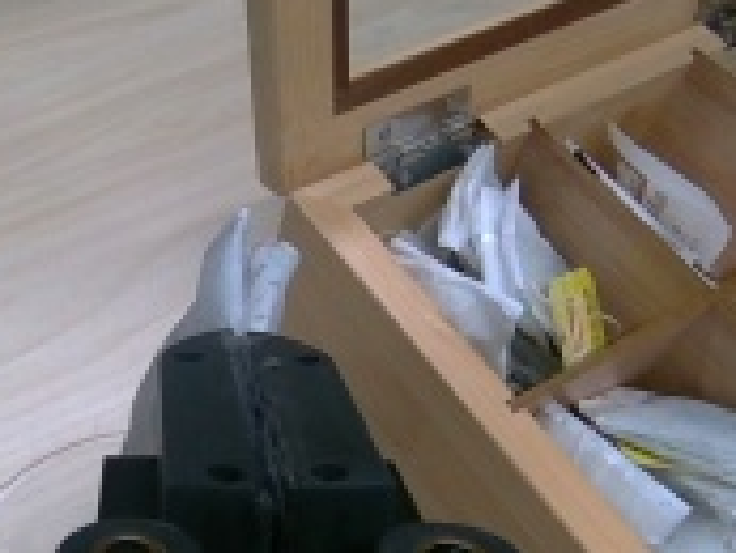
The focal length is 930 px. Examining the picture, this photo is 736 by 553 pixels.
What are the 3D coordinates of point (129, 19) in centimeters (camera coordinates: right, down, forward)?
(-10.3, -11.2, 39.9)

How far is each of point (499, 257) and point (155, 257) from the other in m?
0.127

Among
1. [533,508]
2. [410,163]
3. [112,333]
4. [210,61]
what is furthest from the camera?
[210,61]

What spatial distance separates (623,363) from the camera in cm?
25.6

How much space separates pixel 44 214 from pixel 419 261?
0.150 m

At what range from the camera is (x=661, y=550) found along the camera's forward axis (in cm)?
23.2

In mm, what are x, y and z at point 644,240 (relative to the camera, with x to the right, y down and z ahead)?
(72, -9, 273)

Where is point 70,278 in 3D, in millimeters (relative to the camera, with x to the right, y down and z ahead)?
(-103, 0, 309)

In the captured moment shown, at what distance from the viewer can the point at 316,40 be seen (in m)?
0.240

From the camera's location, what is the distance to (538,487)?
0.215 metres

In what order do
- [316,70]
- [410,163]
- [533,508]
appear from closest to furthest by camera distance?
1. [533,508]
2. [316,70]
3. [410,163]

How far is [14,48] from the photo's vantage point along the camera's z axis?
14.72 inches

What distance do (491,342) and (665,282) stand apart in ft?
0.183

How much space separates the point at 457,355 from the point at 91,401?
120 mm

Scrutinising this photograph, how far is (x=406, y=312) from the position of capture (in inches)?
9.32

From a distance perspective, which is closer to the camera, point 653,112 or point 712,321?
point 712,321

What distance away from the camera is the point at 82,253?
31.7 cm

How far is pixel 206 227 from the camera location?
1.102ft

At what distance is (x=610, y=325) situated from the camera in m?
0.283

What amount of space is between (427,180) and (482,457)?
0.084 meters

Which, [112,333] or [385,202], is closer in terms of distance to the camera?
[385,202]

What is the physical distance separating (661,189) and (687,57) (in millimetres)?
46
